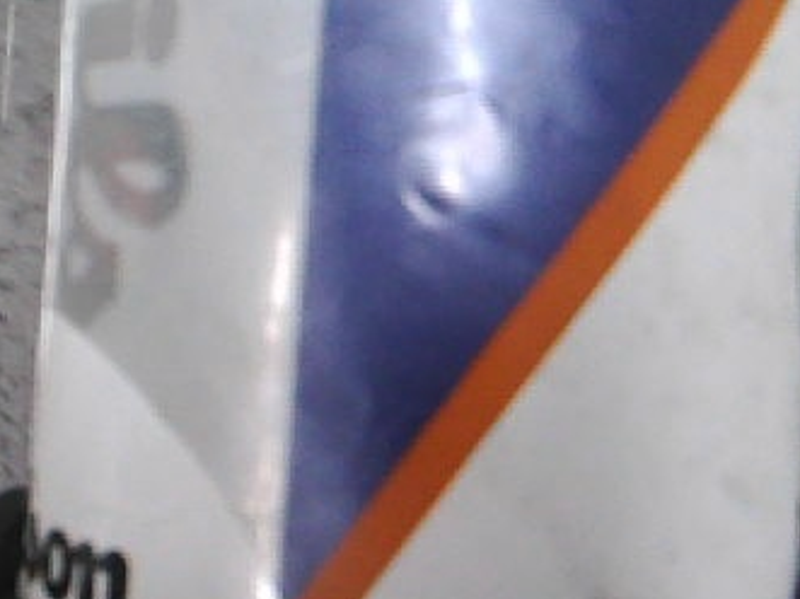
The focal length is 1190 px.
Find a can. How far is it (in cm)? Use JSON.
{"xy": [414, 532], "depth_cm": 8.7}
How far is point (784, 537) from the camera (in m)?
0.097
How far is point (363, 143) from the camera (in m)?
0.088
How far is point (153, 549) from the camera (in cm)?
9.2
